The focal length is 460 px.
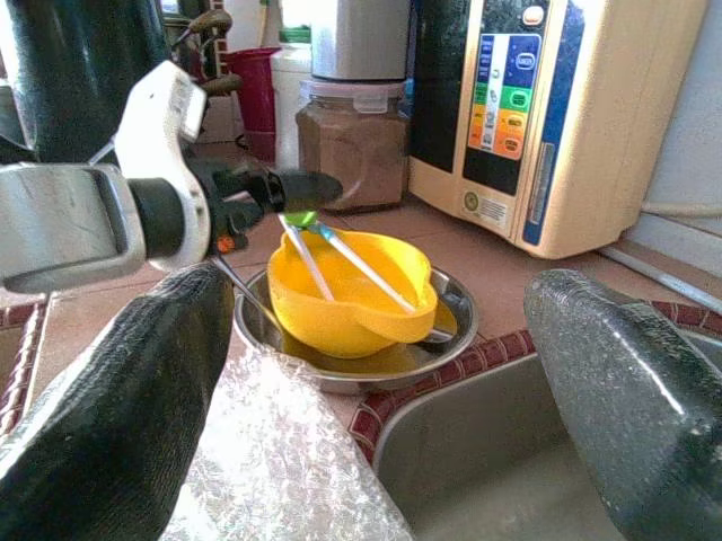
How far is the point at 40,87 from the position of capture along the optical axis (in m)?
0.418

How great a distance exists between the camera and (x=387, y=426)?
28.0 centimetres

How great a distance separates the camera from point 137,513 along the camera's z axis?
6.1cm

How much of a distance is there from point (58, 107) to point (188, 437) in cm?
47.0

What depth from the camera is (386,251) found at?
33.5 cm

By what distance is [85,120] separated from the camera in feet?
1.425

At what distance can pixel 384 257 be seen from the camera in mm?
337

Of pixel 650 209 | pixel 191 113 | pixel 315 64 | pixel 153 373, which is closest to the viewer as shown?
pixel 153 373

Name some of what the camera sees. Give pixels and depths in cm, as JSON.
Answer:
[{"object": "yellow plastic bowl", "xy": [355, 291], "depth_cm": 33.9}]

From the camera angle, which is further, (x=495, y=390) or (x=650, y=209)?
(x=650, y=209)

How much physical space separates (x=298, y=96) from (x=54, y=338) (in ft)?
1.323

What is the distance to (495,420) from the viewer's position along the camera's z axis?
0.337 m

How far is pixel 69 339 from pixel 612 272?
455 mm

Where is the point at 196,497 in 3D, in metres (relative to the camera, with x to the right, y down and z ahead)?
(-0.064, 0.092, 0.178)

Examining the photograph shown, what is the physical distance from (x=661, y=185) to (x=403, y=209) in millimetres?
270

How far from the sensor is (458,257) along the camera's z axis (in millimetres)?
439

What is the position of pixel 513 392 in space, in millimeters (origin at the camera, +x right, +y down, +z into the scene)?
(117, 95, 334)

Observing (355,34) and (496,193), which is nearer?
(496,193)
